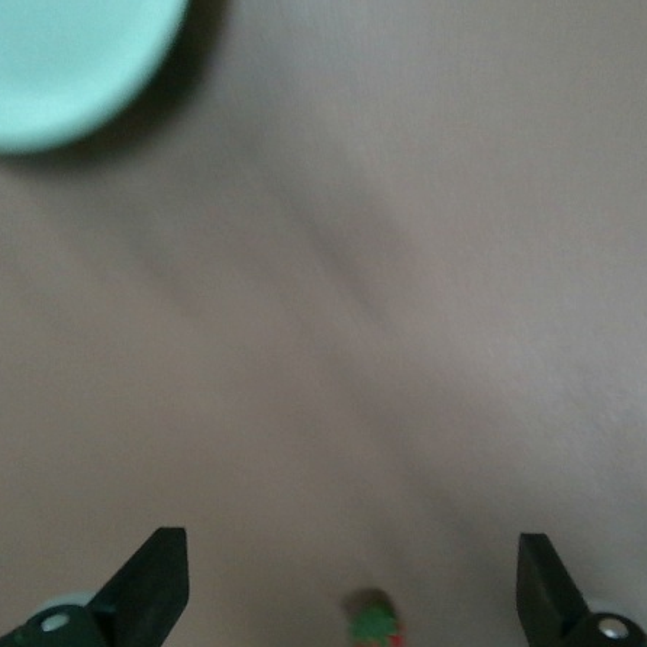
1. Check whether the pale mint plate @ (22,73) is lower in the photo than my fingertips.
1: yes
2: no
2
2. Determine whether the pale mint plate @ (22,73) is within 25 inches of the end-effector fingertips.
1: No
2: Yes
2
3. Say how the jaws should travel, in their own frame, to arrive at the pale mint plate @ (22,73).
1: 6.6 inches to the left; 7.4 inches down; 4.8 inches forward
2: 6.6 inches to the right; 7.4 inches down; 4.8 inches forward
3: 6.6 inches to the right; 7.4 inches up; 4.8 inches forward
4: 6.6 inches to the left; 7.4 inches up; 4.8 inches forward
4
